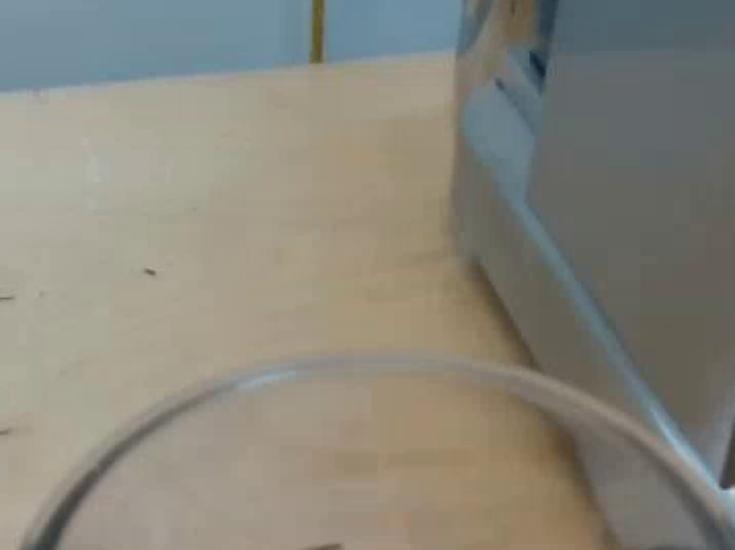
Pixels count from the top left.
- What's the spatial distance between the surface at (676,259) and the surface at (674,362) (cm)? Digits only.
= 2.1
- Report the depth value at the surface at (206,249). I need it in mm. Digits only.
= 406
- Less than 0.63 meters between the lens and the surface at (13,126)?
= yes
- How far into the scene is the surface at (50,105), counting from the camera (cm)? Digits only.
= 48.6
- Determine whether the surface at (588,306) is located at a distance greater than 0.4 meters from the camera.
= no
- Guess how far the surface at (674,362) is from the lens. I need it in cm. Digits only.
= 26.1
